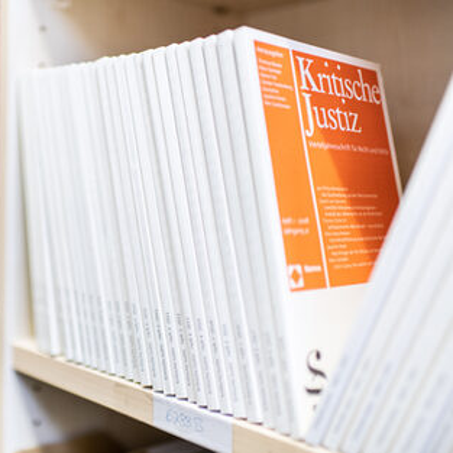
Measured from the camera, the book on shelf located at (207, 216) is 24 in away.
